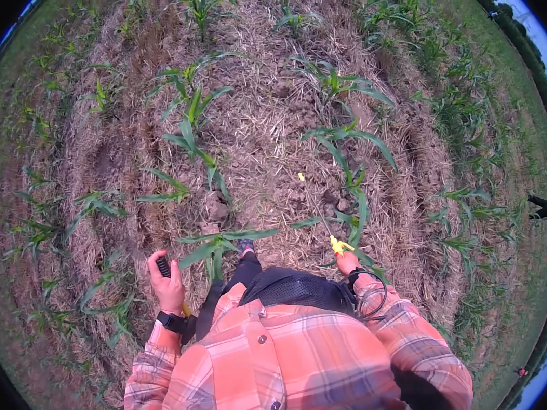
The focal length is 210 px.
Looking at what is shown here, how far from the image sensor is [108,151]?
3.700ft

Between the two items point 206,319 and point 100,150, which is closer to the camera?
point 206,319

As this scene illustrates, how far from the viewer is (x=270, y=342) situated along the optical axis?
200 millimetres

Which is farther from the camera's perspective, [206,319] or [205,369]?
[206,319]

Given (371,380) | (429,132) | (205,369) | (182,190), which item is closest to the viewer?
(371,380)

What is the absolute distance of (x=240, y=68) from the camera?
1.239m

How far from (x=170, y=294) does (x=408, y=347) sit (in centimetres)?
40.8

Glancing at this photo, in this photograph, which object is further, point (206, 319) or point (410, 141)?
point (410, 141)

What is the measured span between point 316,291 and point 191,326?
0.270 m

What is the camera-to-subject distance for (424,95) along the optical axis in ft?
5.053

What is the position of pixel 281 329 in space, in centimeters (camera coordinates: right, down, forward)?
(0.9, 14.9, 21.9)

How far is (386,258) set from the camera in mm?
1276

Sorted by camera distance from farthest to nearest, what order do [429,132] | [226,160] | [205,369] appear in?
[429,132] → [226,160] → [205,369]

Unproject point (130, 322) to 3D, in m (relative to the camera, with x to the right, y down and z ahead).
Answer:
(-1.000, 0.803, 1.035)

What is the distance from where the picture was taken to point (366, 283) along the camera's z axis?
1.473ft

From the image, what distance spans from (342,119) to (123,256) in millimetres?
1767

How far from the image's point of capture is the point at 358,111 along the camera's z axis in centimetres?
134.9

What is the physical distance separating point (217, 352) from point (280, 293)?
0.168 metres

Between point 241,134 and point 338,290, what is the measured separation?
1104 millimetres

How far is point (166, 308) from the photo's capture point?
0.338 metres

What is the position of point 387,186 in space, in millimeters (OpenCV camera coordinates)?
(799, -133, 1323)

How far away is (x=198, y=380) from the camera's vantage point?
0.156 metres

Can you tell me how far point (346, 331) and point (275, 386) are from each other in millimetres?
111
